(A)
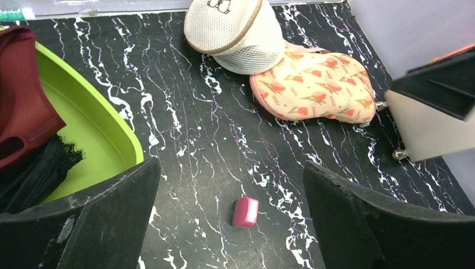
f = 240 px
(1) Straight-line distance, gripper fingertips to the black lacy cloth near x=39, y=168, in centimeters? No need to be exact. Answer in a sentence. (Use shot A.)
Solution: Measured from the fingertips, the black lacy cloth near x=39, y=168 is 23 cm away.
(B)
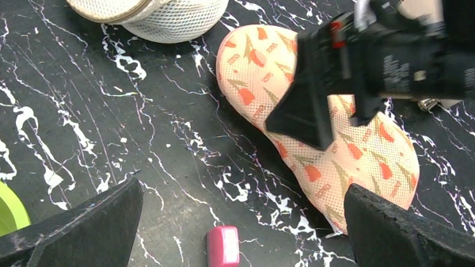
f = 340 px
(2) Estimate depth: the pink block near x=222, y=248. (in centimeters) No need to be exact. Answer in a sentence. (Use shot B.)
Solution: The pink block near x=222, y=248 is at a depth of 32 cm.
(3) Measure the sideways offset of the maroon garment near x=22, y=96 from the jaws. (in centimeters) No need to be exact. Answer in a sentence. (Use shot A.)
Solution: The arm's lateral step to align the jaws with the maroon garment near x=22, y=96 is 21 cm to the left.
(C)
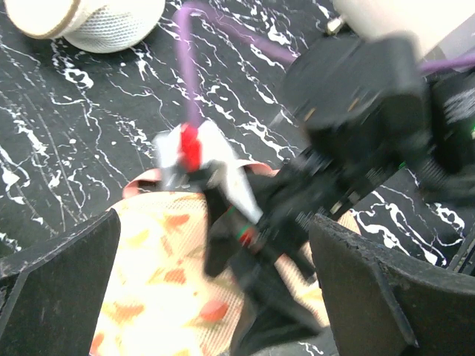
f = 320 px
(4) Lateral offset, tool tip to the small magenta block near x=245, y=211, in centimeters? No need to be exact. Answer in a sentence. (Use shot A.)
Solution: The left/right gap between the gripper fingers and the small magenta block near x=245, y=211 measures 2 cm to the right.
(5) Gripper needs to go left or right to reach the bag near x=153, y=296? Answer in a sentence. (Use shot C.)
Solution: To grasp the bag near x=153, y=296, the jaws have to slide left.
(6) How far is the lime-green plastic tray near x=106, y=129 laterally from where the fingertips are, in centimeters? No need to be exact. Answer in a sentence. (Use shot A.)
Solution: Seen from the wrist camera, the lime-green plastic tray near x=106, y=129 is offset from the fingertips by 17 cm to the left.
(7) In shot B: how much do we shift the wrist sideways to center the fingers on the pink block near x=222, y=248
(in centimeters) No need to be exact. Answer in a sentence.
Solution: Lining my fingers up with the pink block near x=222, y=248 takes a sideways move of 2 cm to the left.
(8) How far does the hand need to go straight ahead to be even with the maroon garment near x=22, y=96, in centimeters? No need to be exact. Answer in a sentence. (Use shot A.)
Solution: The maroon garment near x=22, y=96 lies ahead of the gripper tips, along the gripper axis, by 10 cm.
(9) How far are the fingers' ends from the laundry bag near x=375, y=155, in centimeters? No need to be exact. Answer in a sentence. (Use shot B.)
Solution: From the fingertips, the distance to the laundry bag near x=375, y=155 comes to 30 cm.
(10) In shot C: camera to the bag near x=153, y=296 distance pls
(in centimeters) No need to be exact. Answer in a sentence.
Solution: Looking through the camera, the bag near x=153, y=296 is about 31 cm away.
